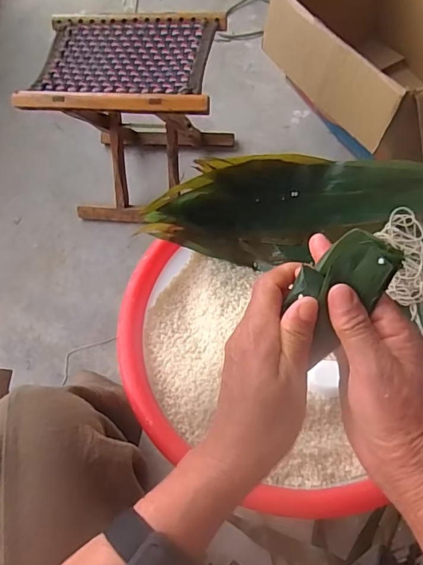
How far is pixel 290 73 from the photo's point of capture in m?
1.032

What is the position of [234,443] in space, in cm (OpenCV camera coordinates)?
(1.4, 9.7, 27.4)

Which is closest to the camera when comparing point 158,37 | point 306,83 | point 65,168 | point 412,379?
point 412,379

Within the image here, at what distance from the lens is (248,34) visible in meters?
1.359

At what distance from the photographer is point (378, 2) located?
1.227m

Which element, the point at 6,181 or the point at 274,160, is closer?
the point at 274,160

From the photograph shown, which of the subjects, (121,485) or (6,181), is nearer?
(121,485)

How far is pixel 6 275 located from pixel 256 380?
88.5cm

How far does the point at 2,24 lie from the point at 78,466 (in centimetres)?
172.9

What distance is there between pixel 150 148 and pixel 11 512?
0.983 metres

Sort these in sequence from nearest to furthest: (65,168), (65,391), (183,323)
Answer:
(65,391)
(183,323)
(65,168)

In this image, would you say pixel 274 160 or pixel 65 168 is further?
pixel 65 168

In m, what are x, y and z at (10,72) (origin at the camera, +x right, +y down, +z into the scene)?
(-0.605, -0.634, 1.369)

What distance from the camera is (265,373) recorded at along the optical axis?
276 mm

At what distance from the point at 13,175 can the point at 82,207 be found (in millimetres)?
258

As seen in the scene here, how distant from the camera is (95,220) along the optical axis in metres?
1.035

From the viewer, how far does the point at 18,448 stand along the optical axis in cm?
30.5

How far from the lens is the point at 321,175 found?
548 mm

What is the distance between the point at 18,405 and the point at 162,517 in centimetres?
13.6

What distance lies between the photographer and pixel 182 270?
0.572 meters

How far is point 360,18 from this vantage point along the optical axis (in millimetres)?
1262

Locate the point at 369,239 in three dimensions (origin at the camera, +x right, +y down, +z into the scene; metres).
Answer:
(0.094, -0.026, 0.269)

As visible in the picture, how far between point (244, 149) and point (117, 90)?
426mm
